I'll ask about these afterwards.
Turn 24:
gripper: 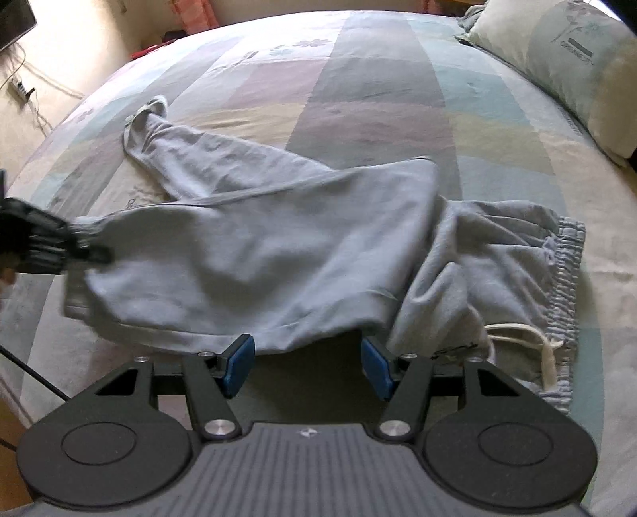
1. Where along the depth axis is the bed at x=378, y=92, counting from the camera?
0.443 m
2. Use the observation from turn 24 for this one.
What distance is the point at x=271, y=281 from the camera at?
0.198 m
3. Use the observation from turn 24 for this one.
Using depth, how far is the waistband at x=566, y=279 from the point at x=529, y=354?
0.097 m
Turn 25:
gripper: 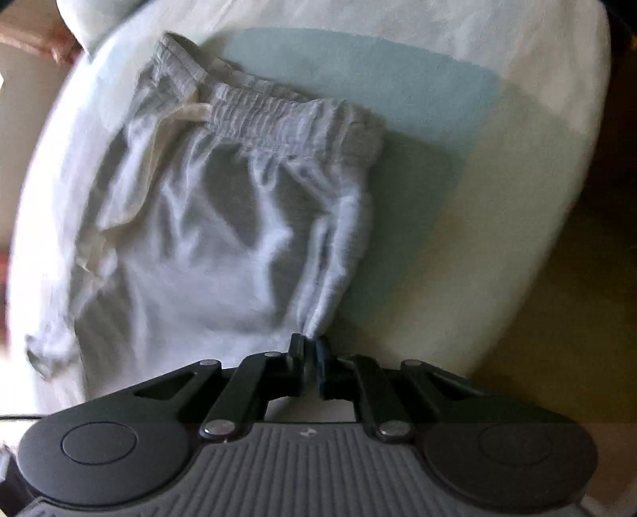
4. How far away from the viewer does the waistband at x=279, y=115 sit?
0.163 m
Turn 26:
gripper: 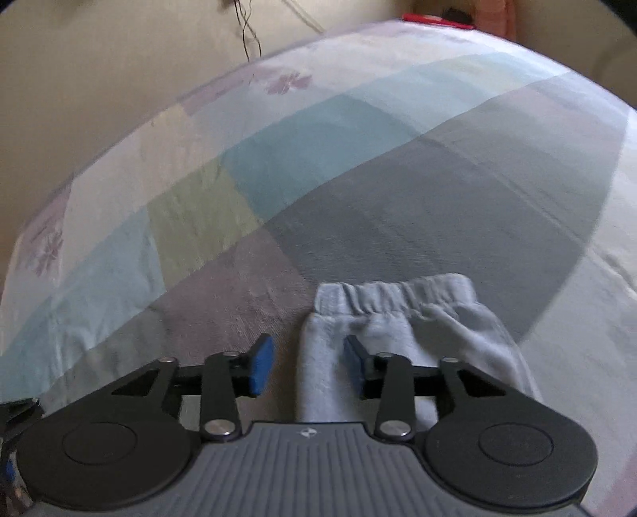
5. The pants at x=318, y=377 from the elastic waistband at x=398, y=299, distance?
0.076 m
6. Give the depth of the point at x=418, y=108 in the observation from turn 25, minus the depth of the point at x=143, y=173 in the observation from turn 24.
-0.278 m
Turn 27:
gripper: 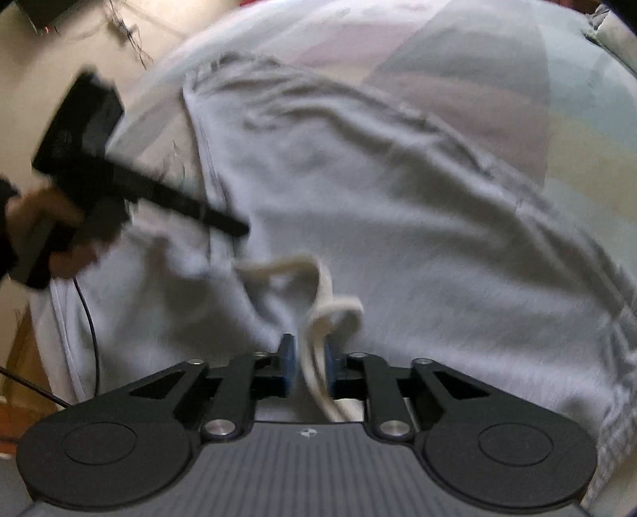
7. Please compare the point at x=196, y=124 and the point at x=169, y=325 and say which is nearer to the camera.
the point at x=169, y=325
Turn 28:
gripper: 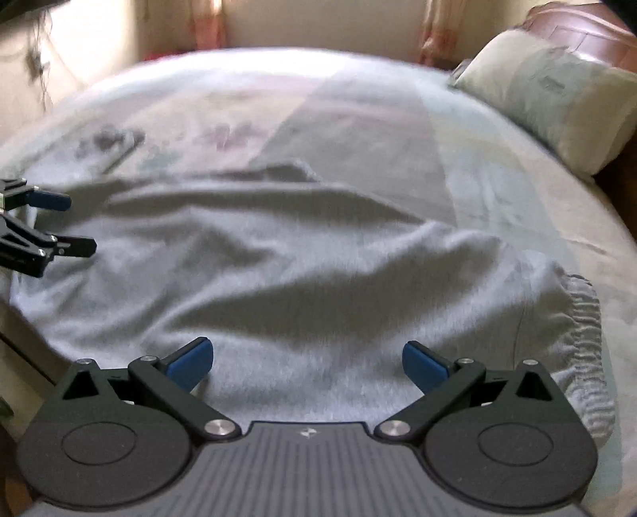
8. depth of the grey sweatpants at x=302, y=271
0.198 m
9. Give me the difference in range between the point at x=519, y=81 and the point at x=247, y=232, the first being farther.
0.291 m
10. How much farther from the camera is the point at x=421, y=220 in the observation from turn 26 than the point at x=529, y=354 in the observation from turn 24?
0.060 m
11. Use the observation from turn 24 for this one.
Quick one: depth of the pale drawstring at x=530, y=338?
0.192 m
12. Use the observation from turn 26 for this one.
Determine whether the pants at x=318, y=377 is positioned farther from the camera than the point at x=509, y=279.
no
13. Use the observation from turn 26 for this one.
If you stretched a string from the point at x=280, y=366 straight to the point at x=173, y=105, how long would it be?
0.700 m
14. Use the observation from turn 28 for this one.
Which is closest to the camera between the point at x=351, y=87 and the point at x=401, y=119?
the point at x=401, y=119
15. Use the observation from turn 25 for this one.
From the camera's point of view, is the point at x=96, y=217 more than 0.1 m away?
yes
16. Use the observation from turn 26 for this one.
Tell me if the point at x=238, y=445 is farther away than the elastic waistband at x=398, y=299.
no
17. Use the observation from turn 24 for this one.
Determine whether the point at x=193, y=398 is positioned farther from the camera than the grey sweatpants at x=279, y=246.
no
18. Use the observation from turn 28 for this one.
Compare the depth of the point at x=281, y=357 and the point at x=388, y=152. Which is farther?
the point at x=388, y=152
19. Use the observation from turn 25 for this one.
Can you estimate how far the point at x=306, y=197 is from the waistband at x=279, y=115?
0.059 m
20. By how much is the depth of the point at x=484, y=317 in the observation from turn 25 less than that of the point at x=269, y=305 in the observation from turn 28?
0.046 m
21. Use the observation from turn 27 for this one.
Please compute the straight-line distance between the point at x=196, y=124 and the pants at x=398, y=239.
0.373 m
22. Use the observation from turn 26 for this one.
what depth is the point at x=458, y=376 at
0.082 m
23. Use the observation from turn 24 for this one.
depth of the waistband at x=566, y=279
0.213 m
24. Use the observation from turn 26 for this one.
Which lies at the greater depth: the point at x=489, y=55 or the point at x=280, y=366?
the point at x=489, y=55
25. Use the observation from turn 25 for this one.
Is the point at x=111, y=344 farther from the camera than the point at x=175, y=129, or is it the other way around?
the point at x=111, y=344
